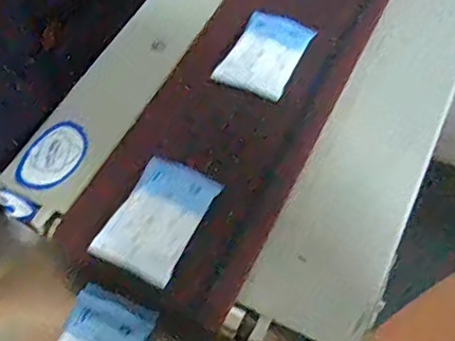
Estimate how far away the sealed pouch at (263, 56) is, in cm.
75.3
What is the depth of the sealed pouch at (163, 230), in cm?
62.3
